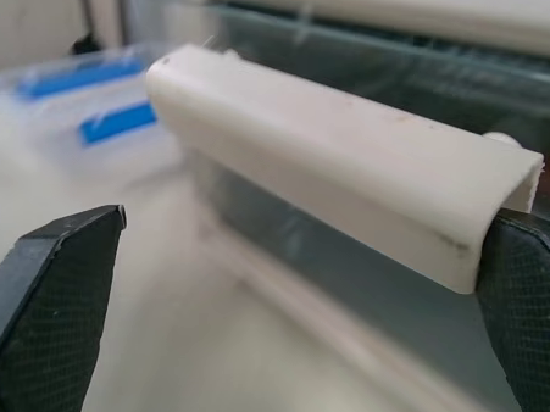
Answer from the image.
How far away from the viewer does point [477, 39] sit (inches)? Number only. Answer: 5.4
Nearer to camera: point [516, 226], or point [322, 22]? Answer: point [516, 226]
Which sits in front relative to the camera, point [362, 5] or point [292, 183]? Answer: point [292, 183]
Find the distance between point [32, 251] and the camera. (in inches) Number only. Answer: 2.9
